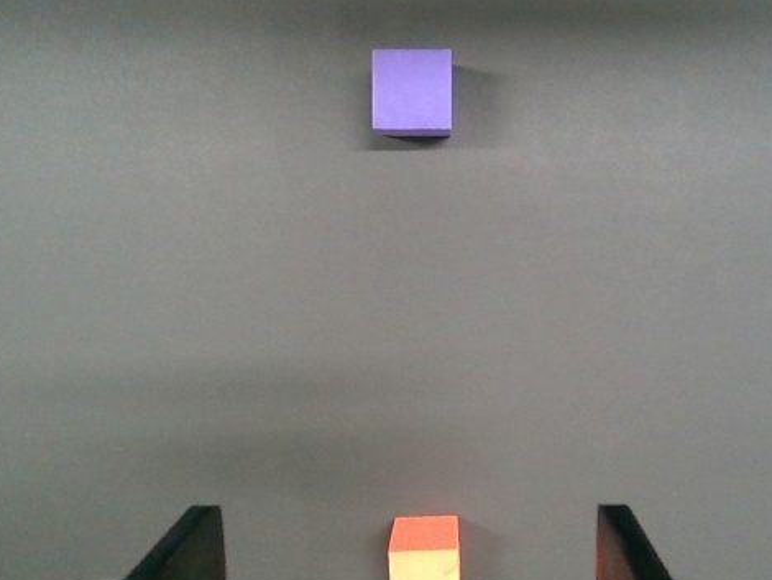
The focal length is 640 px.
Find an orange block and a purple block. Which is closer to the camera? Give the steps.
Orange block: at (426, 543), depth ≈ 55.9 cm
Purple block: at (411, 78), depth ≈ 48.7 cm
Comparison: 48.7 < 55.9
Answer: purple block
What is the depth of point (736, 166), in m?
0.547
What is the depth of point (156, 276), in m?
0.573
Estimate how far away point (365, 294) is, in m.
0.571
